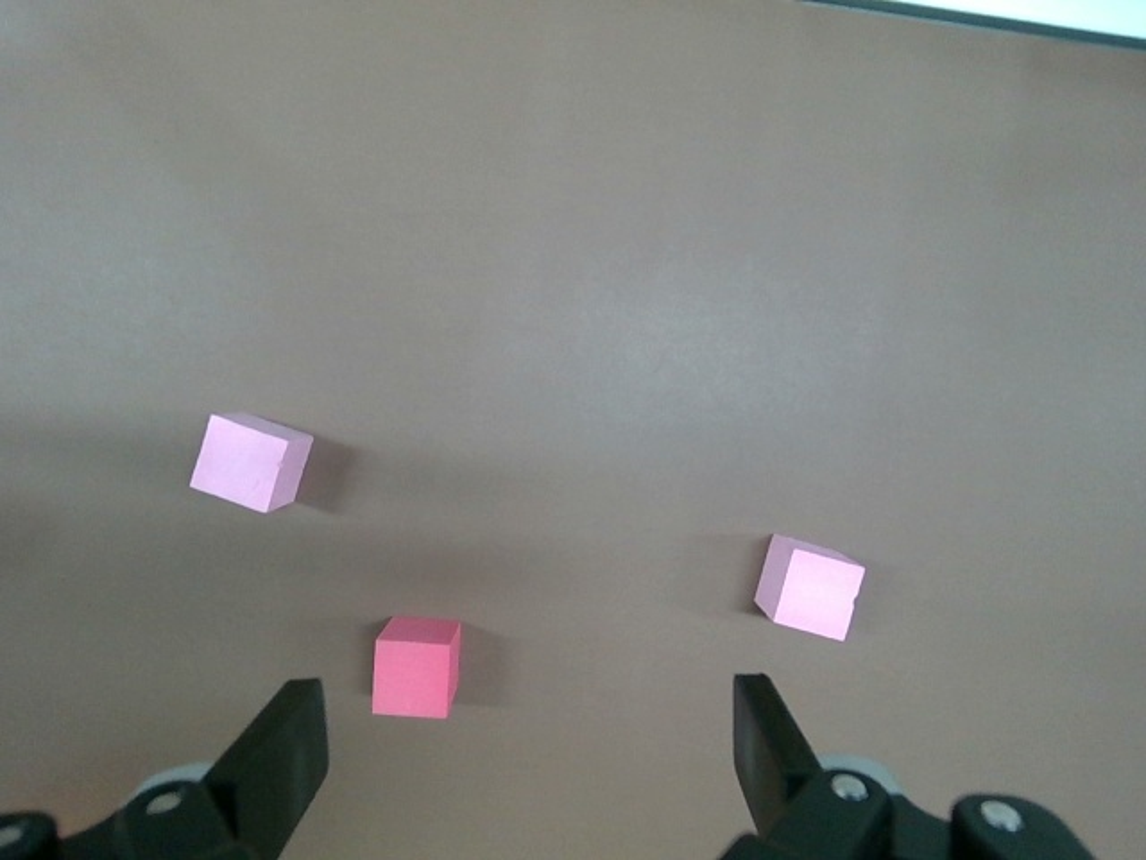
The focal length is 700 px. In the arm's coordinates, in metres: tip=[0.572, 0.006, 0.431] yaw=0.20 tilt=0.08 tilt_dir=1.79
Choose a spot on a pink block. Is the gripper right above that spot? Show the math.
Pink block: at (253, 457)
Spot straight below the gripper: (561, 482)
Error right in the picture ≈ -0.235 m
Error up in the picture ≈ 0.029 m
Picture right, in the arm's axes = (cos(yaw), sin(yaw)) = (cos(0.20), sin(0.20)) = (0.980, 0.199)
Picture up, in the arm's axes = (-sin(yaw), cos(yaw)) = (-0.199, 0.980)
Move = error right × picture right + error up × picture up = -0.235 × (0.980, 0.199) + 0.029 × (-0.199, 0.980) = (-0.236, -0.018) m
Goal = tip + move = (0.572, 0.006) + (-0.236, -0.018) = (0.336, -0.012) m
Distance to move = √((-0.236)² + (-0.018)²) = 0.237 m
Lined up (within 0.02 m)? 0.237 ≥ 0.02, so no
